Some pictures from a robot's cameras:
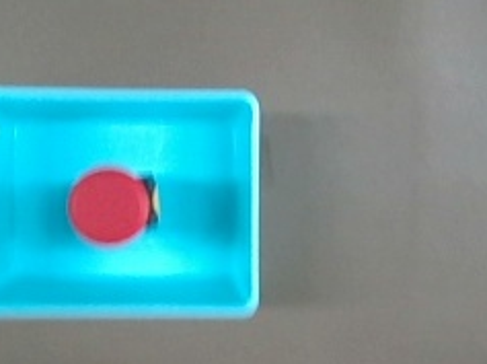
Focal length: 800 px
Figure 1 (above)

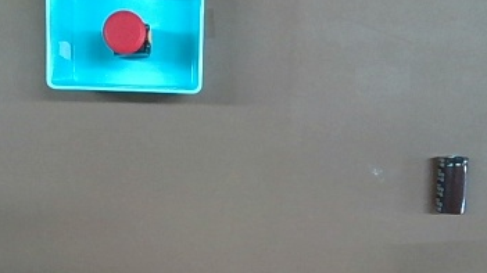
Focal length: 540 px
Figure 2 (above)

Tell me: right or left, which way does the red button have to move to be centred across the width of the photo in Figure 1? right
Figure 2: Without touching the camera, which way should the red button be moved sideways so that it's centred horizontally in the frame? right
